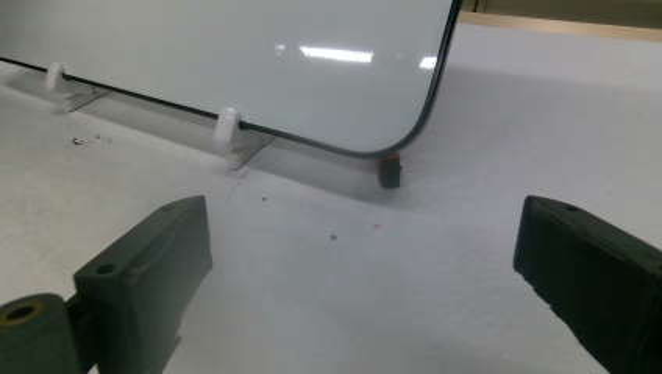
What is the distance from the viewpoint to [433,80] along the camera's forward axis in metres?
0.154

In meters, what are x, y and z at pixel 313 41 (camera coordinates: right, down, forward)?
(-0.009, -0.075, 0.174)

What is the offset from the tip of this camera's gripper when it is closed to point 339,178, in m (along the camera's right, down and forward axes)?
(-0.004, -0.011, 0.084)

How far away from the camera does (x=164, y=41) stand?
210mm

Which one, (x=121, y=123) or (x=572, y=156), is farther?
(x=121, y=123)

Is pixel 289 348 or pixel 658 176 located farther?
pixel 658 176

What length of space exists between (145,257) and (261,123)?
0.433 ft

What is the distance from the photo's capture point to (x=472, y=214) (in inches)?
6.85

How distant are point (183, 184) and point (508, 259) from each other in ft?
0.577

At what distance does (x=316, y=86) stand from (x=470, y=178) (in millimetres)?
100

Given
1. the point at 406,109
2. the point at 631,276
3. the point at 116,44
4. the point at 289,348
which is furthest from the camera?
the point at 116,44

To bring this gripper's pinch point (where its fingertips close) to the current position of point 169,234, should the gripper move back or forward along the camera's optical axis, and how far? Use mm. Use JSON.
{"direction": "back", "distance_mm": 40}

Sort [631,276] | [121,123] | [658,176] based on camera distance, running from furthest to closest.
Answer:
[121,123]
[658,176]
[631,276]

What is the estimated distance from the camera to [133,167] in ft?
0.692

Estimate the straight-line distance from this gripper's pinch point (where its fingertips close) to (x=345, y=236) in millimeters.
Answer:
58

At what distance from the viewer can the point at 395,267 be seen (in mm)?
154

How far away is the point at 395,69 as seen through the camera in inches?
6.31

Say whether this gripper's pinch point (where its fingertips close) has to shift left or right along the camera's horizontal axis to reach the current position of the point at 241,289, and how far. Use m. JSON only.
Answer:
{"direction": "left", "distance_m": 0.048}

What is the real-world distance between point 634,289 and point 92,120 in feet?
1.012

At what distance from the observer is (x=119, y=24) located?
0.225 m

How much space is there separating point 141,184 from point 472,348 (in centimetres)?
19.0

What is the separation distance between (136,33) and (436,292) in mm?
236

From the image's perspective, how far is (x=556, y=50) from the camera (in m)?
0.298

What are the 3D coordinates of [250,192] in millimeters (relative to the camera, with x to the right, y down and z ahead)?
(-45, 3, 191)

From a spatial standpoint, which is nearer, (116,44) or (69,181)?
(69,181)

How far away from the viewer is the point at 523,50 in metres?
0.301

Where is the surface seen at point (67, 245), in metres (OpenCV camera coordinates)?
(-0.132, 0.030, 0.169)
